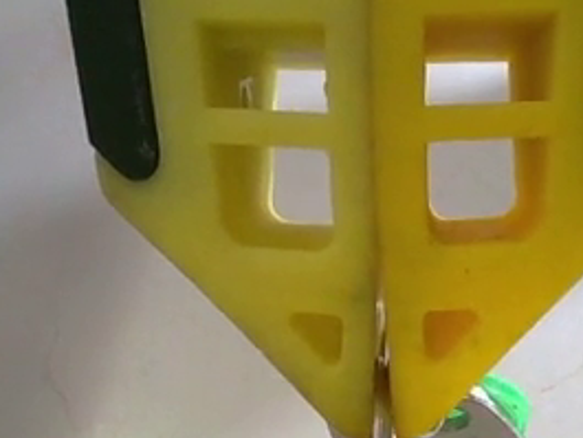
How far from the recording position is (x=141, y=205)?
0.08 m

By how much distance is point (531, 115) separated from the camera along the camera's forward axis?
7.2 centimetres

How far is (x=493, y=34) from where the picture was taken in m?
0.07

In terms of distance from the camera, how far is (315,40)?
0.242ft

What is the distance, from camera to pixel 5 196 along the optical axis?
1.356ft

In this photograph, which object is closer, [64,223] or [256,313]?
[256,313]

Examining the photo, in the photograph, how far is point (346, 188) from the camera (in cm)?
7.6

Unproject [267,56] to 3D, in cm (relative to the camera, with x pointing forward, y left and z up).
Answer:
(7.8, 0.2, 1.5)

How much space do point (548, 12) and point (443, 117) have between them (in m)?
0.01

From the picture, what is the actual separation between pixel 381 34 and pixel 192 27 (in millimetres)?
16

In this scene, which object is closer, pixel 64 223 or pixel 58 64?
pixel 64 223

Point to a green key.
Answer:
[491, 419]

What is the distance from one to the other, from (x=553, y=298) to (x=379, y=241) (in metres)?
0.02

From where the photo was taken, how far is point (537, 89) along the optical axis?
0.07 m

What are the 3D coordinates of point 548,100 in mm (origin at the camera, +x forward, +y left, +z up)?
(71, -22, 10)

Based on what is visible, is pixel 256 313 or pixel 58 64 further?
pixel 58 64

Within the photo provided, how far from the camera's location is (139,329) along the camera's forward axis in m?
0.34
